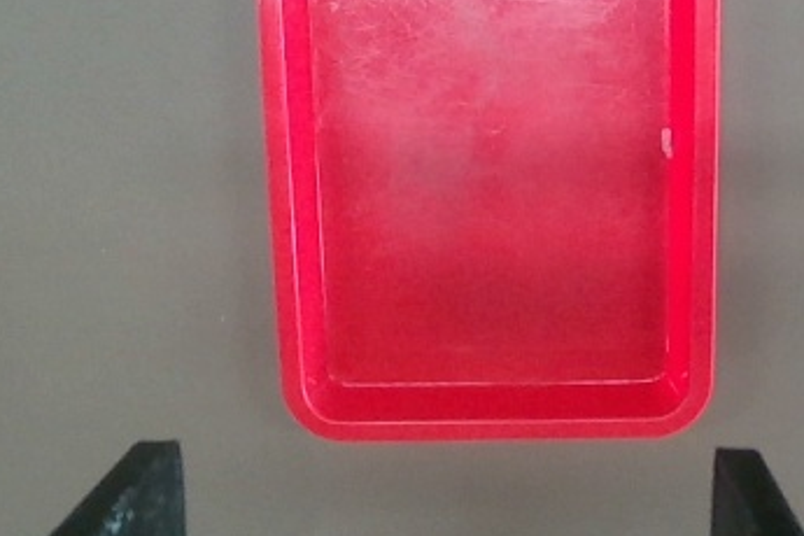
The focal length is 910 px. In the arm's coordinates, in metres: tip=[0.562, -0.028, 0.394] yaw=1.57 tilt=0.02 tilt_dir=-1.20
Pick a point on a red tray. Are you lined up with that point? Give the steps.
Red tray: pixel (492, 54)
Spot straight below the gripper: (504, 155)
Error right in the picture: about -0.006 m
Error up in the picture: about 0.062 m
Picture right, in the arm's axes = (cos(yaw), sin(yaw)) = (cos(1.57), sin(1.57)) = (0.001, 1.000)
Picture up, in the arm's axes = (-sin(yaw), cos(yaw)) = (-1.000, 0.001)
Move = error right * picture right + error up * picture up = -0.006 * (0.001, 1.000) + 0.062 * (-1.000, 0.001) = (-0.062, -0.006) m
Target = tip + move = (0.562, -0.028) + (-0.062, -0.006) = (0.500, -0.034) m
Distance to move = sqrt((-0.062)^2 + (-0.006)^2) = 0.062 m
Lined up (within 0.02 m)? 0.062 >= 0.02, so no
